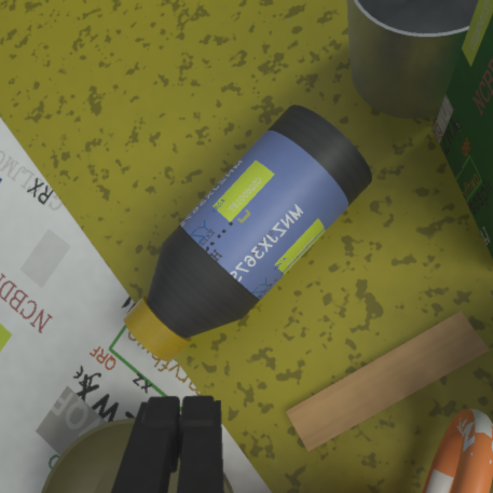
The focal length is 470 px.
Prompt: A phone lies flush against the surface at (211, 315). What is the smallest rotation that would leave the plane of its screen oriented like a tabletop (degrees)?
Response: Approx. 61°

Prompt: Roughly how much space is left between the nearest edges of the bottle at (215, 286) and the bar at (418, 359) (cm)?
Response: Approx. 4.7 cm

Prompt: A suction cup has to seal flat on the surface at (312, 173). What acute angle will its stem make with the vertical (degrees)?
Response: Approx. 25°

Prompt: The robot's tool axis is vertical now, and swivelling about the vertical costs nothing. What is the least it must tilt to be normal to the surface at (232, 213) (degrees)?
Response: Approx. 5°

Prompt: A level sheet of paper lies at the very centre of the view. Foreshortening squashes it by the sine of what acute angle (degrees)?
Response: Approx. 72°

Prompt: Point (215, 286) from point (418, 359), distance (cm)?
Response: Approx. 9.5 cm

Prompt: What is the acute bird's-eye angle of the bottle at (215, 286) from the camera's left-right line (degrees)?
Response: Approx. 46°

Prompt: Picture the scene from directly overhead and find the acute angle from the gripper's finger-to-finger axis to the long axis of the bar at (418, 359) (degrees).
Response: Approx. 28°

